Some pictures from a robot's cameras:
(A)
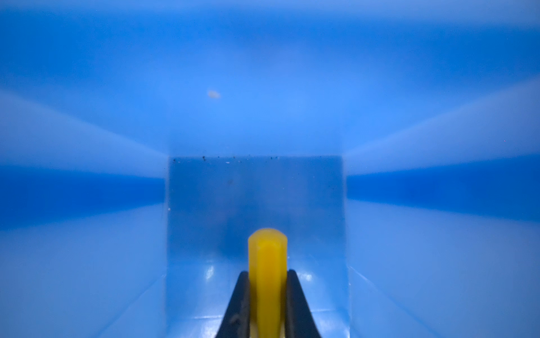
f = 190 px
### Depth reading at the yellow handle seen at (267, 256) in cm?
Roughly 8 cm.

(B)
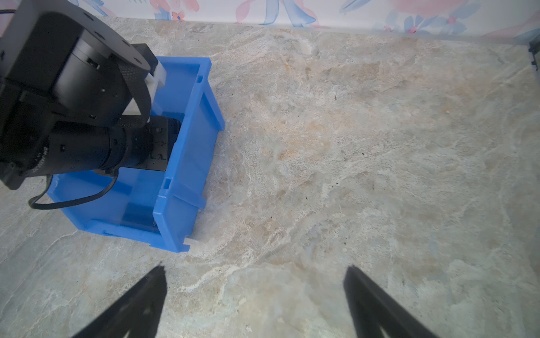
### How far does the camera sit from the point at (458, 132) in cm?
Maybe 30 cm.

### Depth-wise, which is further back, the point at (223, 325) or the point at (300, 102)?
That would be the point at (300, 102).

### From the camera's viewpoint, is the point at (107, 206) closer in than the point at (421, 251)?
nope

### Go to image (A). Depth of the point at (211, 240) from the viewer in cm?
It's 14 cm away.

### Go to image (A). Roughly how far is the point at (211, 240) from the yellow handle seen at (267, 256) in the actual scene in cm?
Looks like 7 cm.

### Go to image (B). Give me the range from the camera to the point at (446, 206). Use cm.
About 26 cm from the camera.

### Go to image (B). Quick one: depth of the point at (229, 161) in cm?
It's about 33 cm away.

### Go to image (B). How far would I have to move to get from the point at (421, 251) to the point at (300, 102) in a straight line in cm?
approx 28 cm

